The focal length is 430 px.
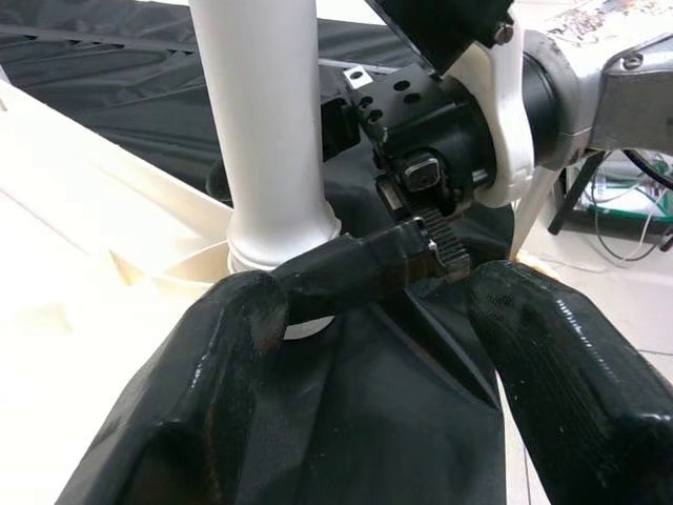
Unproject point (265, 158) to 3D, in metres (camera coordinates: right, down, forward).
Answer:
(-0.028, -0.031, 0.143)

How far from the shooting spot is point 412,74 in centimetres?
15.6

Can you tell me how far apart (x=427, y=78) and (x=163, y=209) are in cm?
16.6

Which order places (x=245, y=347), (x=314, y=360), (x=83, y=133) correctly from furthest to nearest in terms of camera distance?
1. (x=83, y=133)
2. (x=314, y=360)
3. (x=245, y=347)

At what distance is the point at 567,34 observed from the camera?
146 mm

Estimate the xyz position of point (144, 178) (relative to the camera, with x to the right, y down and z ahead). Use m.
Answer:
(-0.121, -0.043, 0.248)

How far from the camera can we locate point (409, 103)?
0.15 m

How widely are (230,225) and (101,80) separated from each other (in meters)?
0.26

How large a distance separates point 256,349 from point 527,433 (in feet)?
0.17

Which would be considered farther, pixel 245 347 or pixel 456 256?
pixel 456 256

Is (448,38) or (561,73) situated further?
(561,73)

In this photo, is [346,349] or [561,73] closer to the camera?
[561,73]

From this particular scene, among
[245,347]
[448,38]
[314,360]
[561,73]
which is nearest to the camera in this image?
[245,347]

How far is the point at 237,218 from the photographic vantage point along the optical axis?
0.554 feet

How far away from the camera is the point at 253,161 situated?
0.14 m

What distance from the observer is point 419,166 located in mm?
138

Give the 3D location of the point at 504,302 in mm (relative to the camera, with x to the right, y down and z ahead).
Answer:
(31, 10, 82)

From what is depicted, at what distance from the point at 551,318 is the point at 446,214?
0.294ft

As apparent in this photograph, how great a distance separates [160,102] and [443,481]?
0.32 m

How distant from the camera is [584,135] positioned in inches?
6.12

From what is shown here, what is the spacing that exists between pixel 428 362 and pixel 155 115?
267 millimetres

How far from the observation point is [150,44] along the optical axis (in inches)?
15.21

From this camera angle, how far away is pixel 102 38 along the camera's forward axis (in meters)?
0.38
